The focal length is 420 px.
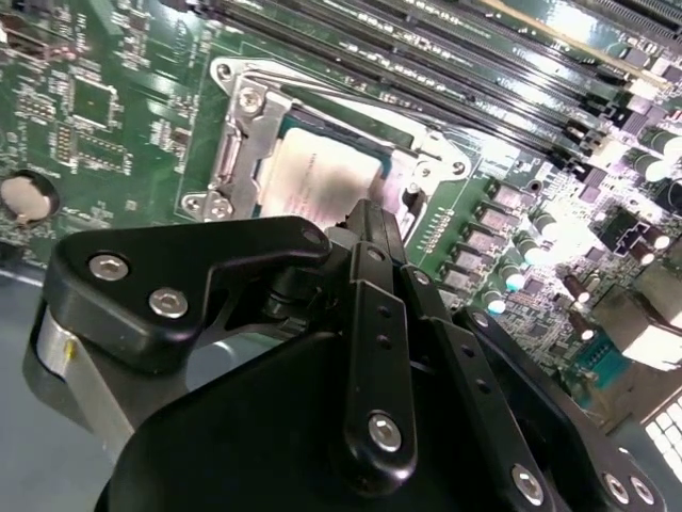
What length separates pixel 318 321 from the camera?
0.10 metres

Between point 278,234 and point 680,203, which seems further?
point 680,203

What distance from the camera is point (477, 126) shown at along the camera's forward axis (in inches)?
6.06

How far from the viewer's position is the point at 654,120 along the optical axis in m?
0.15

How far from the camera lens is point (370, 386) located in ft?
0.23

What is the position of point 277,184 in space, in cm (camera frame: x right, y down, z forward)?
(-2.4, -2.7, 16.3)

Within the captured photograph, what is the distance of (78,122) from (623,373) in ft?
0.85

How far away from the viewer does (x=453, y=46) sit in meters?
0.14

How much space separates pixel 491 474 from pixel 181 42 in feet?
0.51

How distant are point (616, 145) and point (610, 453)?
101 millimetres

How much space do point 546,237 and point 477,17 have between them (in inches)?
3.38

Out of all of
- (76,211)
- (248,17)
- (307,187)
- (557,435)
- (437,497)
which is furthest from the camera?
(76,211)

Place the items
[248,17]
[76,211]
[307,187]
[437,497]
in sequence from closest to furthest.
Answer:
[437,497]
[248,17]
[307,187]
[76,211]

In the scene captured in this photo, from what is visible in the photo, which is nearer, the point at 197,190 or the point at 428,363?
the point at 428,363

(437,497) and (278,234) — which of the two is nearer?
(437,497)

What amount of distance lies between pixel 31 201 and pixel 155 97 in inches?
2.84

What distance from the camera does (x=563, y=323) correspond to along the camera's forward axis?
0.653ft

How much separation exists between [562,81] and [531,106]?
12 mm

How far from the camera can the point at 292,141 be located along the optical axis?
0.15m

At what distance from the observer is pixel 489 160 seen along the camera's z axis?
0.16 metres

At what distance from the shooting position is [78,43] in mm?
149

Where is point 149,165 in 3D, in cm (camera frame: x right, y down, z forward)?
(-7.7, -3.6, 17.1)

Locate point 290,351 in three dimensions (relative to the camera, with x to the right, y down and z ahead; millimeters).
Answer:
(-9, 18, 79)
